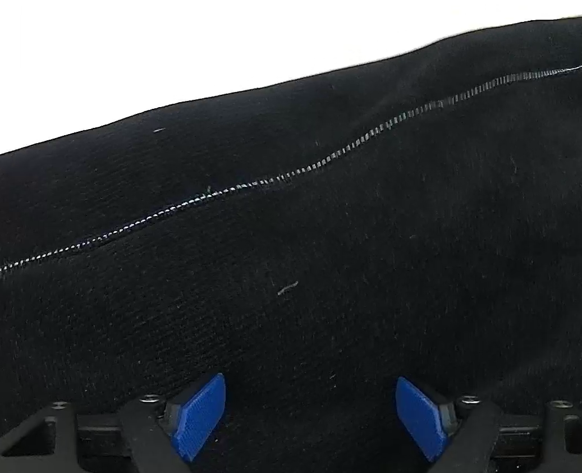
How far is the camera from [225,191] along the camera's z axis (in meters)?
0.159

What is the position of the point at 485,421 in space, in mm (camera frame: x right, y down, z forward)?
(44, 41, 80)

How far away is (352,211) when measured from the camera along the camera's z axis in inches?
6.35

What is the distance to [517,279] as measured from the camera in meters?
0.154

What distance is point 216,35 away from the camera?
0.833ft

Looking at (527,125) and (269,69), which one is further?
(269,69)

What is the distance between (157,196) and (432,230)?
4.27 inches

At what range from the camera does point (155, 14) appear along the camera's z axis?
0.873ft

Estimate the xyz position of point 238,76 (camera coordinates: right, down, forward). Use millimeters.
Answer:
(-31, -95, 232)

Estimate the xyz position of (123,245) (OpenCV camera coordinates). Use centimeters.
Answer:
(-6.2, 0.2, 14.6)

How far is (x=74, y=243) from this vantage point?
5.61 inches

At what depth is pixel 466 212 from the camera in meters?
0.162

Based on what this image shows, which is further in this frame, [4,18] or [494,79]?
[4,18]

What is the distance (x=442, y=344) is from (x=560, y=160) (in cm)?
11.4

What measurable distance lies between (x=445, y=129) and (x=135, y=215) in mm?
138

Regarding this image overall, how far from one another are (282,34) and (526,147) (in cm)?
17.4

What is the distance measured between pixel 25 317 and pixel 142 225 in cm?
5.9

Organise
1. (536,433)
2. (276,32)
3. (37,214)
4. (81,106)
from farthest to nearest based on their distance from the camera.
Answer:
(276,32) → (81,106) → (37,214) → (536,433)

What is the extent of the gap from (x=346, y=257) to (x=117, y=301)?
3.39 inches

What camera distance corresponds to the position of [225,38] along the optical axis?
0.252 meters

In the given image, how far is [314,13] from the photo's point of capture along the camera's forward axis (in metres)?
0.280

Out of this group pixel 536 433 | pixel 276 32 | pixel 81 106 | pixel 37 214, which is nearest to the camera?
pixel 536 433

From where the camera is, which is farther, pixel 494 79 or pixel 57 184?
pixel 494 79
